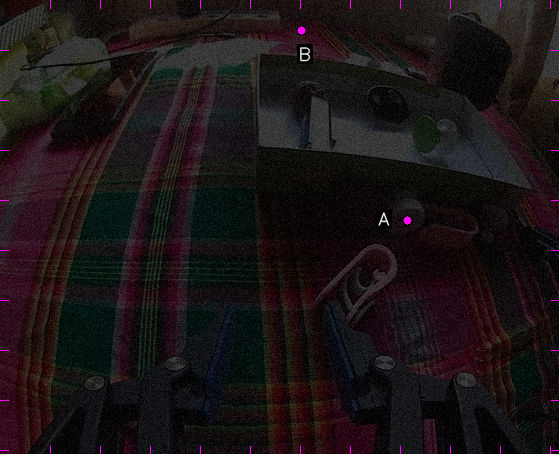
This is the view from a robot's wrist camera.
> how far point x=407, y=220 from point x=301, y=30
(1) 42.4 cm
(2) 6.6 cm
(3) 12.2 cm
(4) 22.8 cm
1
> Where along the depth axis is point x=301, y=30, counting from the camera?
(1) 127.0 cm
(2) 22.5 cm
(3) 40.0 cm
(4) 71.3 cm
3
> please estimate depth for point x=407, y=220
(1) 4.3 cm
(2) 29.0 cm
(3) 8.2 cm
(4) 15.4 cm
4
